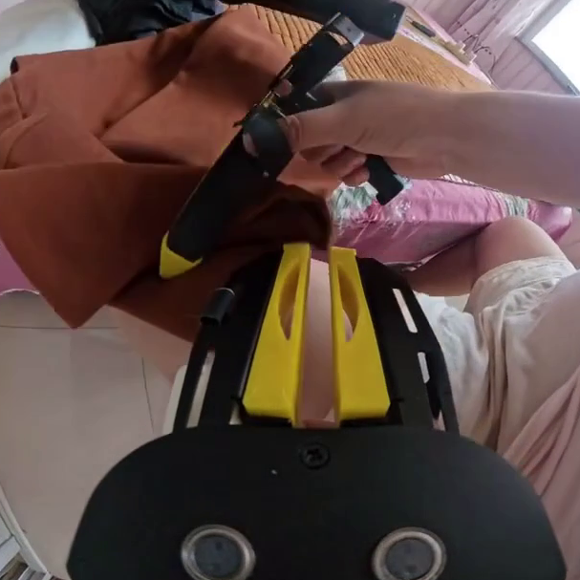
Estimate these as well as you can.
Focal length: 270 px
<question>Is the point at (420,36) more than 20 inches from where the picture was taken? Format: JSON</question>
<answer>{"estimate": true}</answer>
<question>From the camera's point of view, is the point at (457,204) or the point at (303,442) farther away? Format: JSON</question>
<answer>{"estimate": "point at (457,204)"}</answer>
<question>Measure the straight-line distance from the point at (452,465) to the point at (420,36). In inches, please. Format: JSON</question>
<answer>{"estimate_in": 82.5}</answer>
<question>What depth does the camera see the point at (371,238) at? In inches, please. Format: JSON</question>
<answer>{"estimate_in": 23.8}</answer>
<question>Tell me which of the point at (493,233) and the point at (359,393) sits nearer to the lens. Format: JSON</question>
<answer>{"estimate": "point at (359,393)"}</answer>
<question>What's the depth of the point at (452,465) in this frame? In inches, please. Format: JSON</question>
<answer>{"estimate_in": 1.8}</answer>
